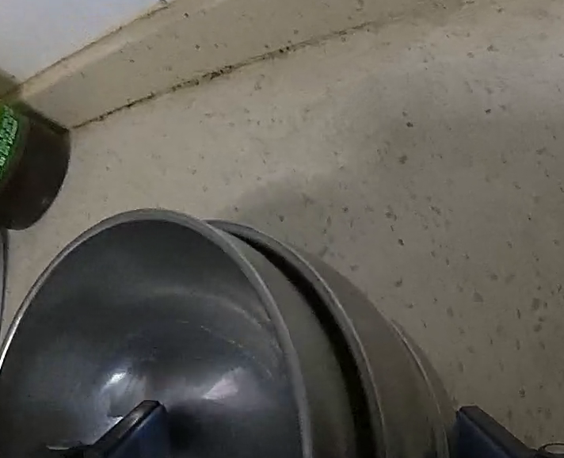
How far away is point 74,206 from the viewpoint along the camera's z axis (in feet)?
1.07

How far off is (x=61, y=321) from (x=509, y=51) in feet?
0.61

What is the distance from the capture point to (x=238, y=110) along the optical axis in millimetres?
280

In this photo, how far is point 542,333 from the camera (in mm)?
163

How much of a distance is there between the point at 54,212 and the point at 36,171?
0.090ft

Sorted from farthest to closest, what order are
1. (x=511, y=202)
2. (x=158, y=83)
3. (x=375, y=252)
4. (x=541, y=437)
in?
(x=158, y=83) → (x=375, y=252) → (x=511, y=202) → (x=541, y=437)

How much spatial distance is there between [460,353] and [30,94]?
29.1cm

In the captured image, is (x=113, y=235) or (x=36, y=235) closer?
(x=113, y=235)

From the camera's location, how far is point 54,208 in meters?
0.34

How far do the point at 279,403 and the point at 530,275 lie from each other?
0.09 m

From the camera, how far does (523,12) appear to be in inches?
8.37

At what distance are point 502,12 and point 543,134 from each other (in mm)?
63

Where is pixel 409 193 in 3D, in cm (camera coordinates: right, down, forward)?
(4.6, -1.3, 20.9)

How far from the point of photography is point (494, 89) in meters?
0.21

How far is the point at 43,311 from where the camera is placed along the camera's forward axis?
15.9 cm

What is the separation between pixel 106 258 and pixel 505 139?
138 mm

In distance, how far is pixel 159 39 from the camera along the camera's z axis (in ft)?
0.92

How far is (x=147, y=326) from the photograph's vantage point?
16.5cm

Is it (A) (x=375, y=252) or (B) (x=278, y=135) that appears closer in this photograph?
(A) (x=375, y=252)

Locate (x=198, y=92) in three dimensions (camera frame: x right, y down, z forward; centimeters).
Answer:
(-4.4, -7.2, 30.4)

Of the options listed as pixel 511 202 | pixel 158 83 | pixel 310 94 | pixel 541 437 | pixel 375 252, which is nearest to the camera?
pixel 541 437

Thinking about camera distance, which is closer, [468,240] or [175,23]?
[468,240]

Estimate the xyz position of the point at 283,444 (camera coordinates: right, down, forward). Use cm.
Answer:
(0.0, 5.4, 14.2)
